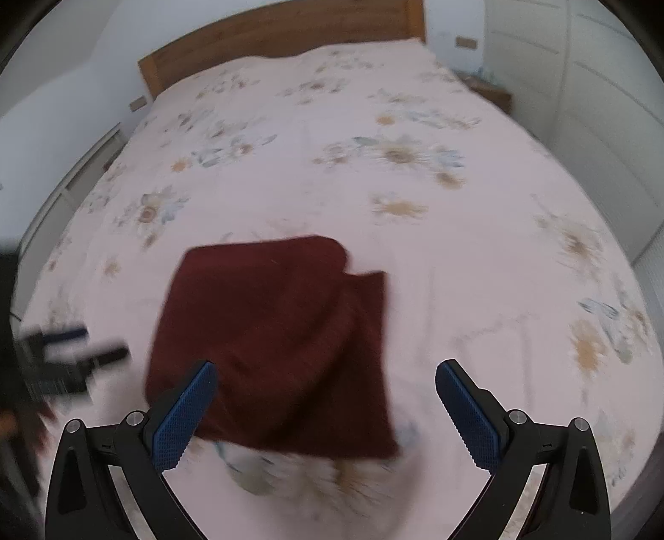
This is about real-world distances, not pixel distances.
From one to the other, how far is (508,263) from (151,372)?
46.2 cm

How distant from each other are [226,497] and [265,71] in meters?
1.41

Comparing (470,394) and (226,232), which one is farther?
(226,232)

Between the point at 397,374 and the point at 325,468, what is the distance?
12.4 cm

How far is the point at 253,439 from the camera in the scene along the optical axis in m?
0.22

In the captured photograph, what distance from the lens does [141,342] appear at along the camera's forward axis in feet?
0.96

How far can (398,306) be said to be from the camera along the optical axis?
29.2 centimetres

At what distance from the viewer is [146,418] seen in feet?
0.19

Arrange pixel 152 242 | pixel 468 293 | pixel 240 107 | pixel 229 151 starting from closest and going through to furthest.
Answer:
1. pixel 468 293
2. pixel 152 242
3. pixel 229 151
4. pixel 240 107

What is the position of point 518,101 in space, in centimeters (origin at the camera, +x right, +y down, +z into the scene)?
(116.7, -108.2, 106.0)

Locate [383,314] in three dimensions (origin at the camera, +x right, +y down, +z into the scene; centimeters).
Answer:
(5.4, 4.6, 27.0)

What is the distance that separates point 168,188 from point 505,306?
0.71m

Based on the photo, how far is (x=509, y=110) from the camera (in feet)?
3.78

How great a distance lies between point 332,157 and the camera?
1.584ft

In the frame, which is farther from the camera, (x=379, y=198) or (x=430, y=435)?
(x=379, y=198)

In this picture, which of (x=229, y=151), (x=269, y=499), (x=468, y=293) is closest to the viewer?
(x=269, y=499)

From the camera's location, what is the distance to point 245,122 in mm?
702

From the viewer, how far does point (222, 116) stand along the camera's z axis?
77.0 cm

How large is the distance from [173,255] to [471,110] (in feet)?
2.90

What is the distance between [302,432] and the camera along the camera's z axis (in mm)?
218

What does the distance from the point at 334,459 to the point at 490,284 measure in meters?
0.27

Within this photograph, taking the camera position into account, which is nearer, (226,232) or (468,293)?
(468,293)

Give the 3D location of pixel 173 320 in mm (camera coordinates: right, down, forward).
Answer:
(-181, 56, 255)
